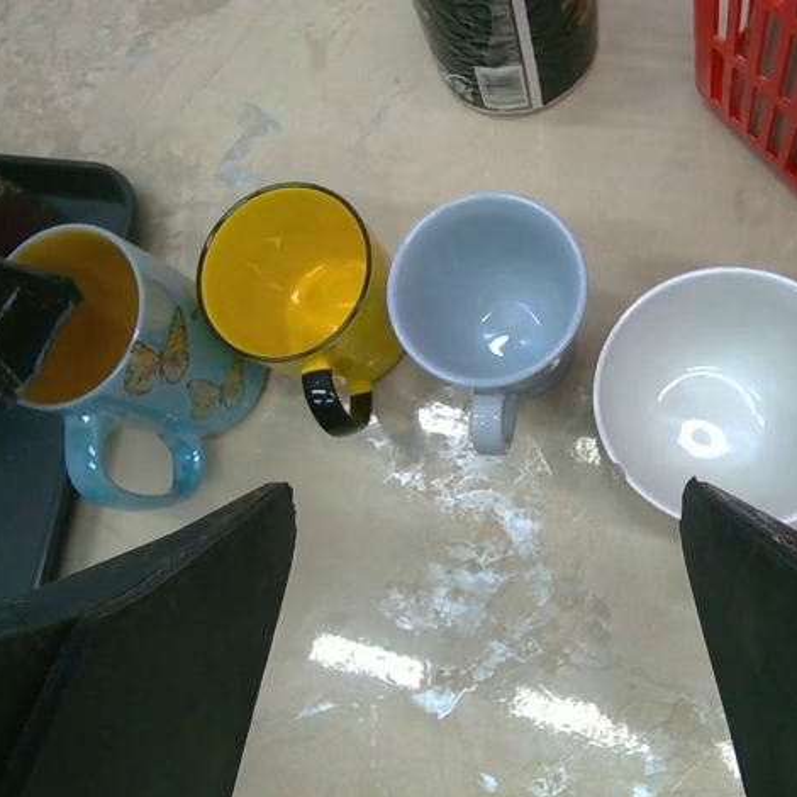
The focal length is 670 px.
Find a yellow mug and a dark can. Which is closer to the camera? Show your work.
Yellow mug: pixel (285, 280), depth ≈ 37.6 cm
Dark can: pixel (504, 44), depth ≈ 33.4 cm
Comparison: 33.4 < 37.6
Closer to the camera: dark can
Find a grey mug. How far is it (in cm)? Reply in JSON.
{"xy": [487, 280], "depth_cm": 33.4}
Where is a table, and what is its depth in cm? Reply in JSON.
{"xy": [494, 645], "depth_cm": 35.1}
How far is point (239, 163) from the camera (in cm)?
42.3
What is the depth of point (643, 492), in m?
0.271
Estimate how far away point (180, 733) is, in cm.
9.6
